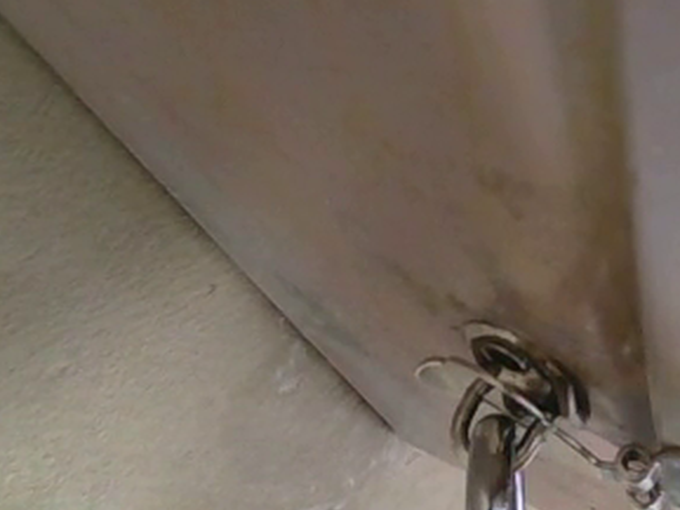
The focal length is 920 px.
> Roughly how much farther back than the spot at pixel [641, 287] is the spot at pixel [401, 283]? Measure in inches.
1.3 inches
> Roughly how much farther back than the spot at pixel [283, 184] is the spot at pixel [123, 365]? Measure in inches.
1.5 inches
> Roughly how much farther back than the spot at pixel [27, 95] is the spot at pixel [78, 478]? Measure in inches.
1.1 inches
> Judging from the image, how far is the spot at pixel [78, 478] from the spot at pixel [283, 184]? Measure in inches.
2.5 inches
> Depth estimate for the spot at pixel [509, 257], please. Measure in inches.
2.9 inches
> What's the as-the-crow-flies distance from the spot at pixel [123, 365] to the spot at pixel [401, 283]? Measure in inches.
2.0 inches
